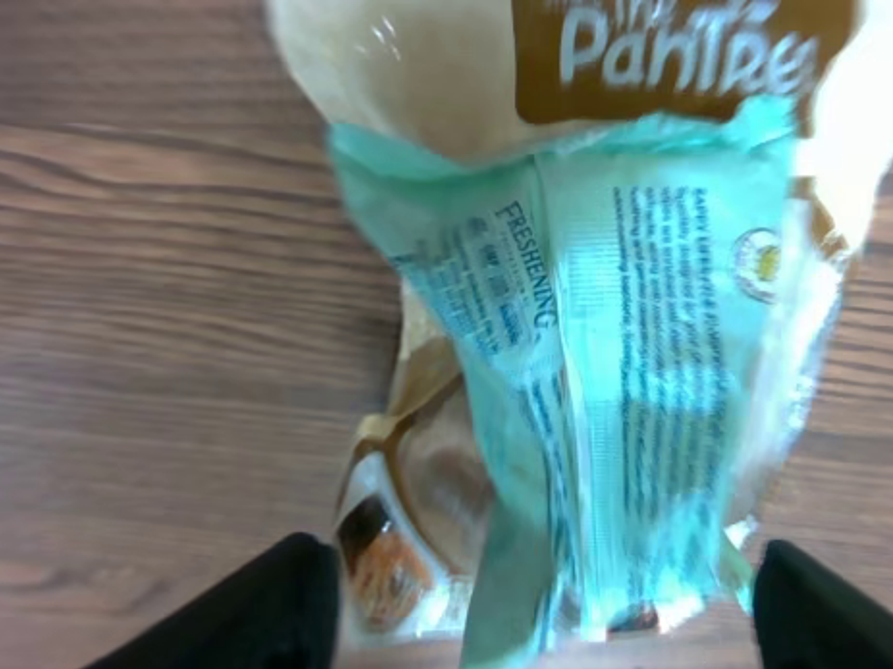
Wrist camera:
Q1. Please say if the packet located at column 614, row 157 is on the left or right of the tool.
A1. right

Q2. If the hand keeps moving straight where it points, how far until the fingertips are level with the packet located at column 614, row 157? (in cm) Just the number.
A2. 3.8

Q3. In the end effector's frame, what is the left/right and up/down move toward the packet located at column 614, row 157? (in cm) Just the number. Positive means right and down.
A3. 1.4, -5.5

